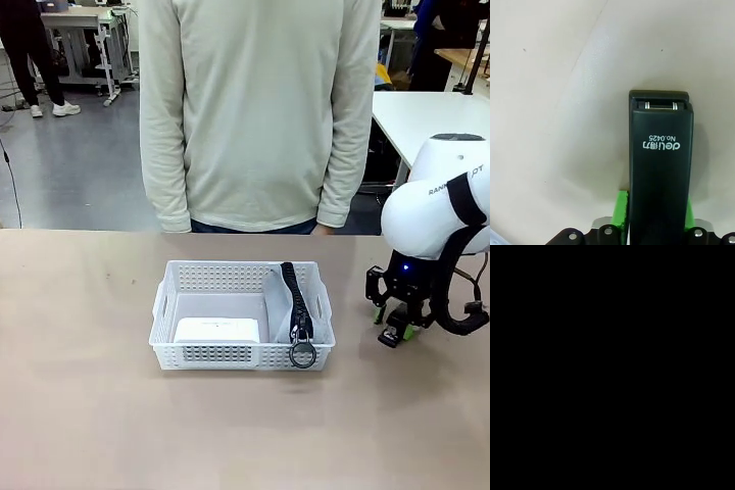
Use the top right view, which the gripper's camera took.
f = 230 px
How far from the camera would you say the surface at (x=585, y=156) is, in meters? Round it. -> 0.15
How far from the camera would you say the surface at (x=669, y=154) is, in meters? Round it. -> 0.10
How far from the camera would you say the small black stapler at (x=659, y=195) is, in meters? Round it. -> 0.10
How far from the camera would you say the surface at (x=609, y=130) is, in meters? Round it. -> 0.14
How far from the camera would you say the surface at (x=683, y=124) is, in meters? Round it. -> 0.10
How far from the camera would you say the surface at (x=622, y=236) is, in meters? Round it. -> 0.10
